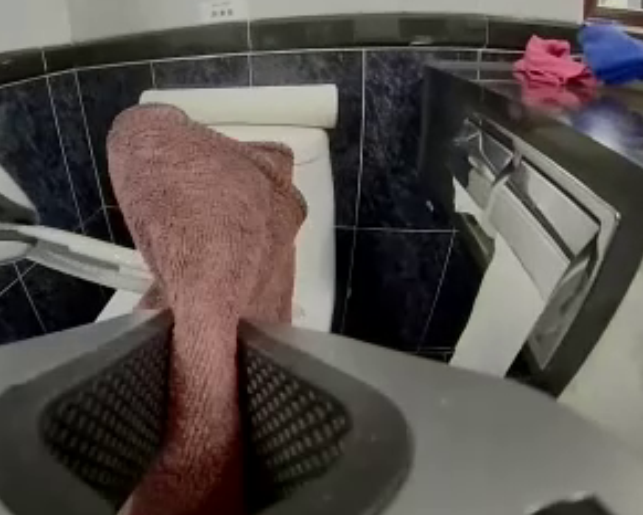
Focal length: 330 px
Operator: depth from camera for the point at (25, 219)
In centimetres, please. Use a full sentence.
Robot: Relative to the camera, the point at (25, 219) sits at a depth of 14.9cm.
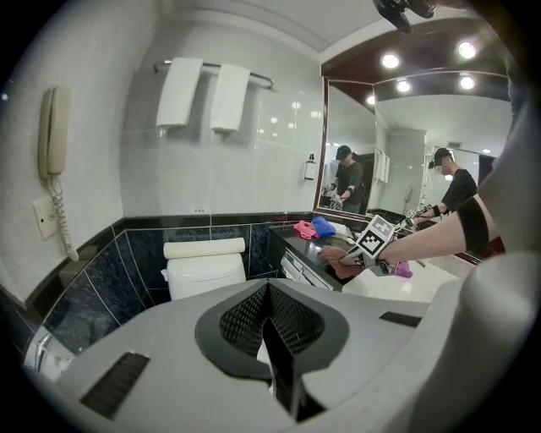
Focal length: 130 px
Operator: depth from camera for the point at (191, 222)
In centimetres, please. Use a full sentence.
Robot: Relative to the camera, the point at (191, 222) sits at a depth of 58.7cm.
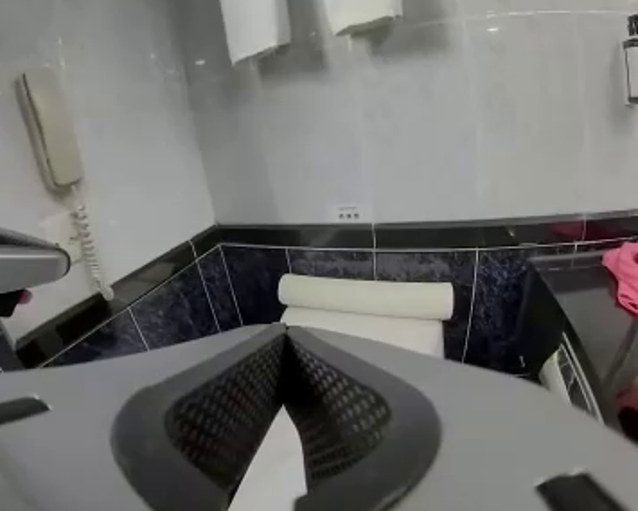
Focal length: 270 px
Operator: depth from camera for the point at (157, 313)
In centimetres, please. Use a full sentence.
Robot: Relative to the camera, the point at (157, 313) sits at a depth of 59.5cm.
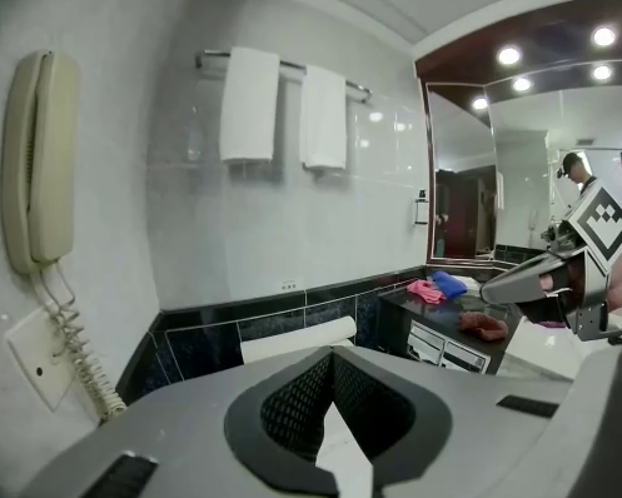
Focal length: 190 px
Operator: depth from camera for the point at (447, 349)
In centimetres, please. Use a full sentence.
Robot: Relative to the camera, the point at (447, 349) sits at a depth of 49.1cm.
